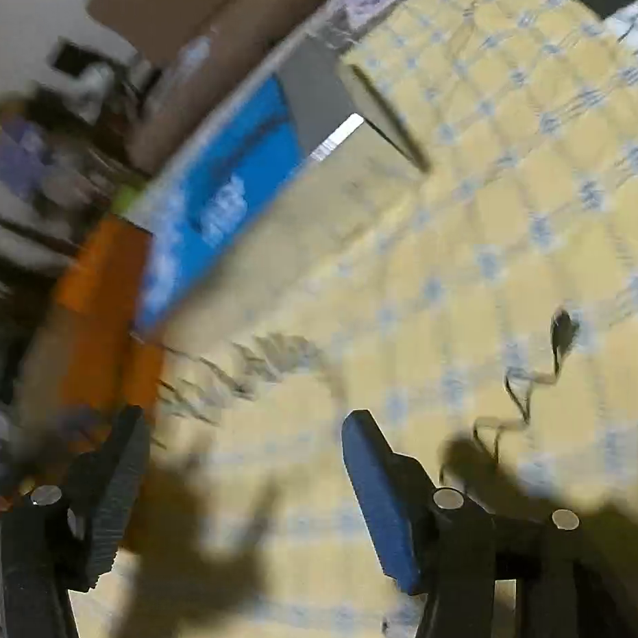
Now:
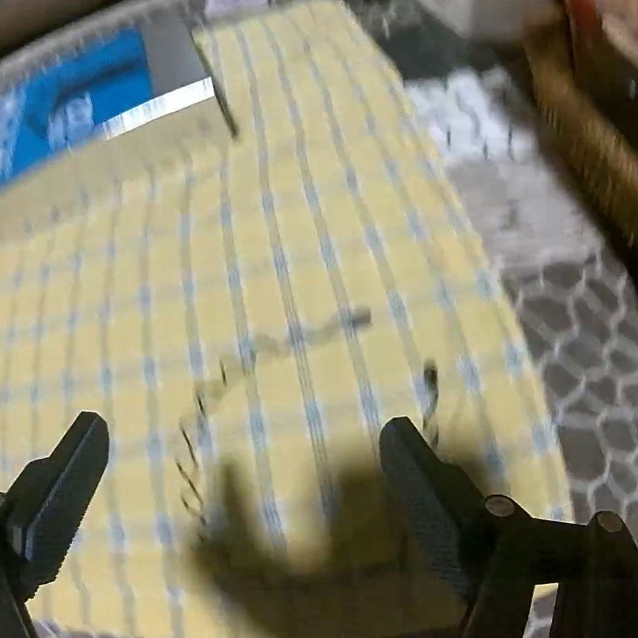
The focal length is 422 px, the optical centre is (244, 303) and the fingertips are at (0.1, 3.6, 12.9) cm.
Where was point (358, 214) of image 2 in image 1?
[611, 246]
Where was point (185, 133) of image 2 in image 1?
[361, 184]
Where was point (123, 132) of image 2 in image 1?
[283, 205]
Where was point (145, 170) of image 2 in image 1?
[335, 244]
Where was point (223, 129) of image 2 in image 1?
[403, 164]
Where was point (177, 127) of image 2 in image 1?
[348, 179]
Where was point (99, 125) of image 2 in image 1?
[254, 207]
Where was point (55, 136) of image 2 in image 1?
[212, 232]
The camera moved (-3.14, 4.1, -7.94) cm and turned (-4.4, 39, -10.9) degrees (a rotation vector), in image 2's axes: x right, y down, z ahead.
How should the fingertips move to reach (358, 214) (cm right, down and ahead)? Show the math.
Same point in image 1: (611, 246)
Lens distortion: too large to triangulate
Depth ~ 25.0 cm
Right of the camera ~ 7.0 cm
Down from the camera ~ -5.5 cm
Offset = (right, down, depth) - fingertips = (7.0, -5.5, 25.0) - (0.1, 3.6, 12.9) = (6.9, -9.1, 12.1) cm
Would closing now pinch that exact spot? no
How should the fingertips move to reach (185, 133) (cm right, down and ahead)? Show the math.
Same point in image 1: (361, 184)
Lens distortion: too large to triangulate
Depth ~ 28.3 cm
Right of the camera ~ -4.2 cm
Down from the camera ~ -12.1 cm
Offset = (right, down, depth) - fingertips = (-4.2, -12.1, 28.3) - (0.1, 3.6, 12.9) = (-4.3, -15.7, 15.4) cm
Would closing now pinch that exact spot? no
